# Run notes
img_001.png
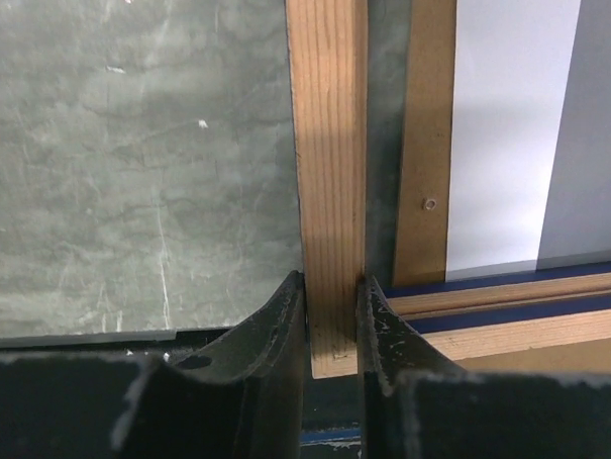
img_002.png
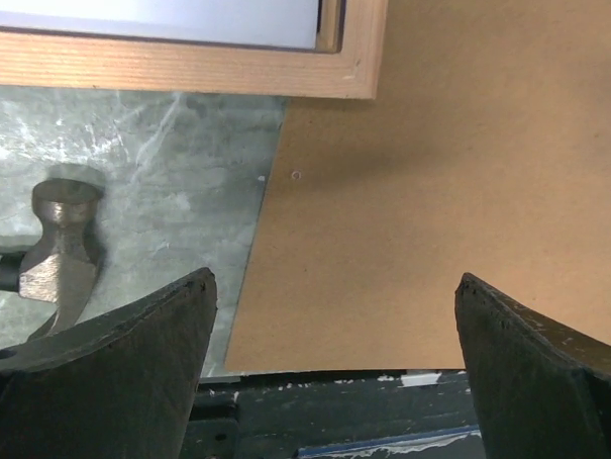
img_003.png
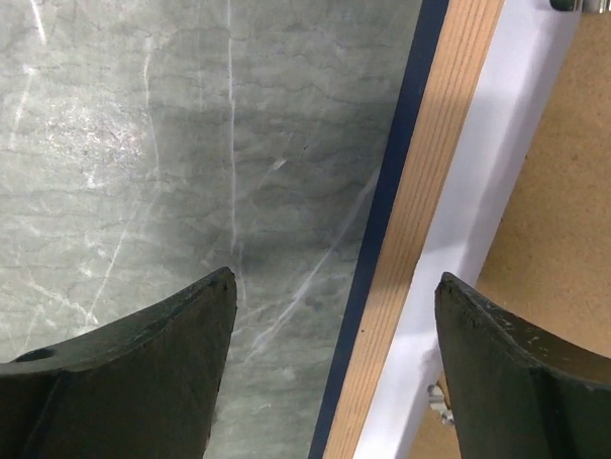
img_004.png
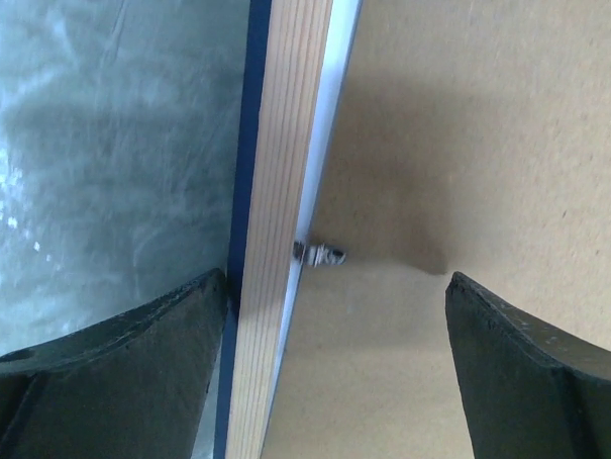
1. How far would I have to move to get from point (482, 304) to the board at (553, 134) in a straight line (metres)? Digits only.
0.080
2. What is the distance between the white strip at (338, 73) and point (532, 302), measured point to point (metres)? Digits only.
0.127
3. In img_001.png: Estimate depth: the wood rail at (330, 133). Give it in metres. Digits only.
0.112
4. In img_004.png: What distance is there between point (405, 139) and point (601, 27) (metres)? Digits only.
0.073
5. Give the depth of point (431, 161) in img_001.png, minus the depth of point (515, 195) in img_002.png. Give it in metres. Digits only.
-0.086
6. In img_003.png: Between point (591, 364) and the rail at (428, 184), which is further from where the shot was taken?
rail at (428, 184)
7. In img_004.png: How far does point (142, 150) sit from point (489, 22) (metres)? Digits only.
0.108
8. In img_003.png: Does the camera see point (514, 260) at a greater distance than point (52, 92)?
Yes.
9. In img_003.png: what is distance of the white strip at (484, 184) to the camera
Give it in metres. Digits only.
0.148
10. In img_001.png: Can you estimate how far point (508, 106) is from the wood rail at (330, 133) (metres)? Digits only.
0.062
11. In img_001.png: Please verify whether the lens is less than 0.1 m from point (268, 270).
No.
